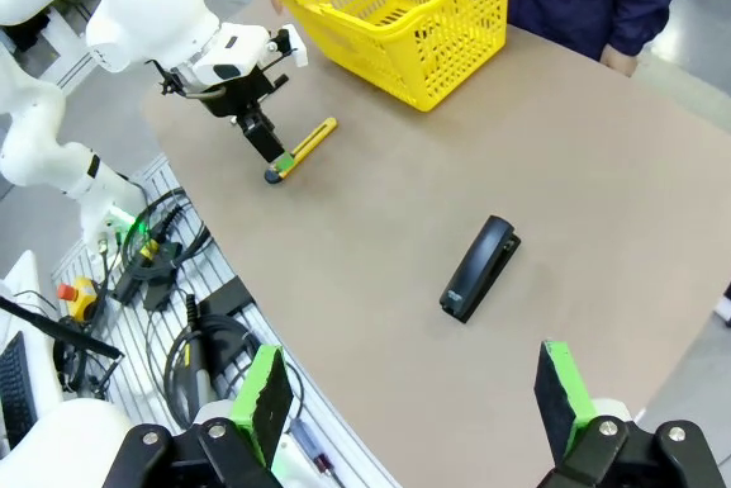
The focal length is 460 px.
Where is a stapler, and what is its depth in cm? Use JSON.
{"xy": [480, 266], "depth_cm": 48.0}
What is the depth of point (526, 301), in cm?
49.2
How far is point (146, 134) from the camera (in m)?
2.62
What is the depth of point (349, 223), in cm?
61.6
